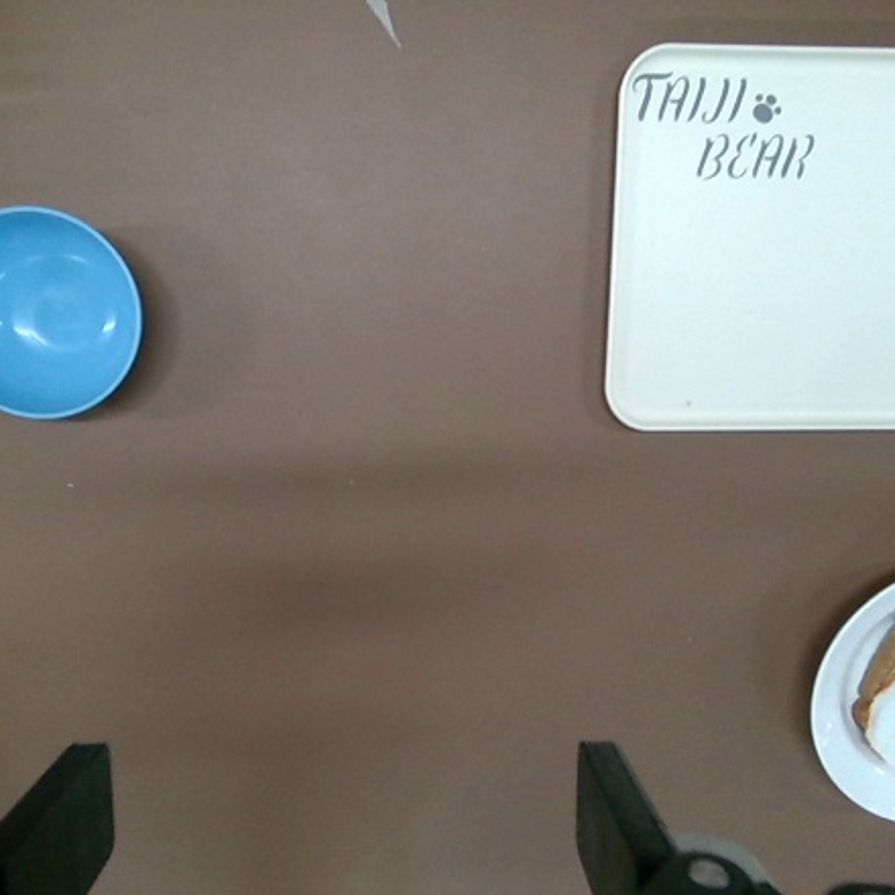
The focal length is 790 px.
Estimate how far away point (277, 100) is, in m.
0.531
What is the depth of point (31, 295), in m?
0.533
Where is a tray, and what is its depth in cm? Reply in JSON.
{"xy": [826, 218], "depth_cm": 56.1}
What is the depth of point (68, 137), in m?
0.530
